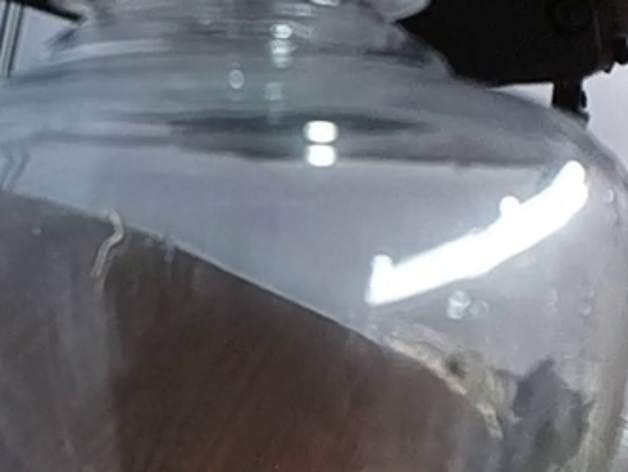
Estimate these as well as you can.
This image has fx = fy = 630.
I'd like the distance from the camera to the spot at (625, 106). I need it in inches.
24.7 in

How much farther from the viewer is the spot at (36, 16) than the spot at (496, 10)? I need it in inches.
25.5 in

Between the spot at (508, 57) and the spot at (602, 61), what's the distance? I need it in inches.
0.7 in

